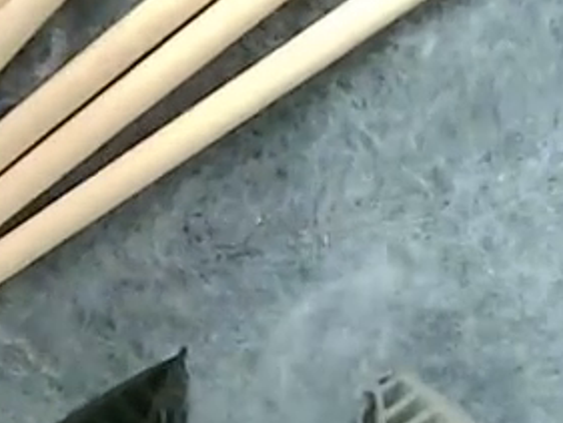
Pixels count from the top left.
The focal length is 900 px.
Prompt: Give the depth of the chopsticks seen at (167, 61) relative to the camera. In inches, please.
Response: ~4.9in

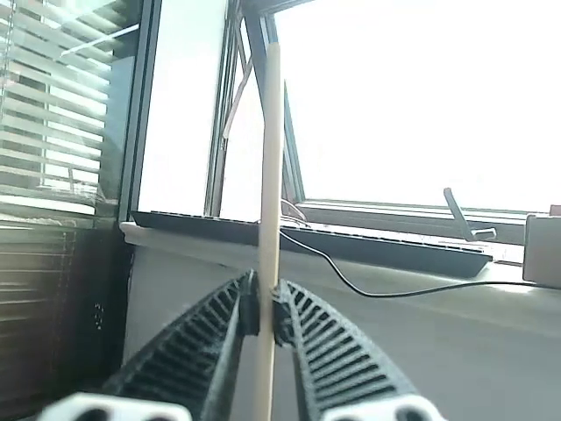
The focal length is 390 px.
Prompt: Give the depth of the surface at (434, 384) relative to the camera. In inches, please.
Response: ~13.7in

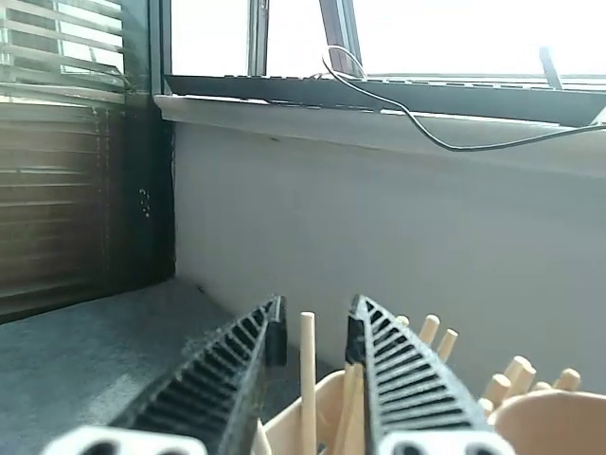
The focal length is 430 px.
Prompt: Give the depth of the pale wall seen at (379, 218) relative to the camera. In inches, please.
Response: ~16.4in

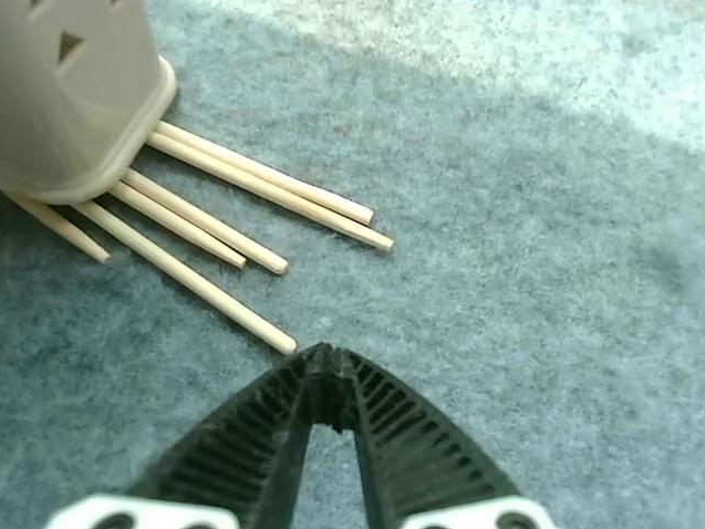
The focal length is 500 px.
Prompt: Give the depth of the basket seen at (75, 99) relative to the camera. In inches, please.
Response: ~5.4in

